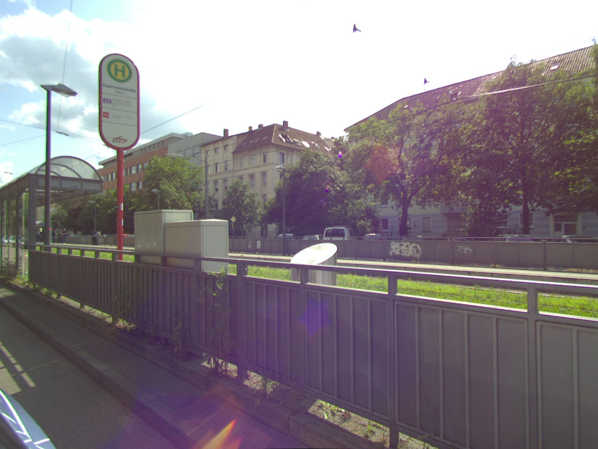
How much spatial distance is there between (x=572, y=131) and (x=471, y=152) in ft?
16.8

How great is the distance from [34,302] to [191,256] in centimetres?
580

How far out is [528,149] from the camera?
19.9 meters

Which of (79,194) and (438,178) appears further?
(438,178)

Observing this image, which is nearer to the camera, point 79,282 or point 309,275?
point 79,282

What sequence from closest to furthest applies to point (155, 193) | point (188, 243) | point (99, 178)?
point (188, 243) → point (99, 178) → point (155, 193)

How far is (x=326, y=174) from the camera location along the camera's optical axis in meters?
32.2

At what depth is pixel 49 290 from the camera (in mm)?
7469

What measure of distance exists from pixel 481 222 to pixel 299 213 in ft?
52.0

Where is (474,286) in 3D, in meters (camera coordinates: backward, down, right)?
(-9.92, 1.63, 4.72)

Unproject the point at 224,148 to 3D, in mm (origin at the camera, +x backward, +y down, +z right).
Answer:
(-70411, -13815, -13879)

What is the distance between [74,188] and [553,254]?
1357 centimetres

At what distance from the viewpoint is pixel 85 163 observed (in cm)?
977

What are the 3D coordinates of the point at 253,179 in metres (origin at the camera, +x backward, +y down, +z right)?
(-63.09, -7.31, -7.70)

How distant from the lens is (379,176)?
2611 cm

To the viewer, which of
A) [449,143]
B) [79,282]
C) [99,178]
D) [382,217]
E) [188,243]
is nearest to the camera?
[188,243]

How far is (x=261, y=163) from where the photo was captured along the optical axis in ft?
201

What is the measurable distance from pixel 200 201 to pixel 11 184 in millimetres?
42715

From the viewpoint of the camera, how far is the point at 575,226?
31529 mm

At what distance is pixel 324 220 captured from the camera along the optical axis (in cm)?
3269

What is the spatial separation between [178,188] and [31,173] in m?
48.7

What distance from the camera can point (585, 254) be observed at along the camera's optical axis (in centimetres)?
1056

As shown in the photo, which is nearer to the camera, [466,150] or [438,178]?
[466,150]
